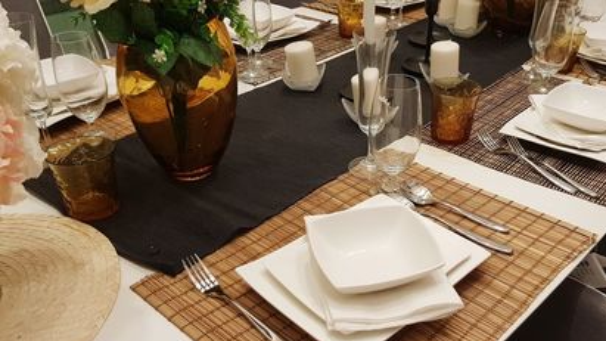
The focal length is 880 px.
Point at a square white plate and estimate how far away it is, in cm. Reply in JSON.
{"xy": [313, 312], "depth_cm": 90.9}
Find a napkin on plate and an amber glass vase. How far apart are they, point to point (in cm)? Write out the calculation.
Napkin on plate: pixel (370, 303), depth ≈ 91.2 cm
Amber glass vase: pixel (182, 108), depth ≈ 111.5 cm
Gap in the image plane ≈ 32.8 cm
Depth gap = 111.5 - 91.2 = 20.3 cm
Total distance = sqrt(gap in the image plane^2 + depth gap^2) = sqrt(32.8^2 + 20.3^2) = 38.6 cm
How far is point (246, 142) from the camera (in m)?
1.299
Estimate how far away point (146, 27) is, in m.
1.018
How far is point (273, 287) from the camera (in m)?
0.950
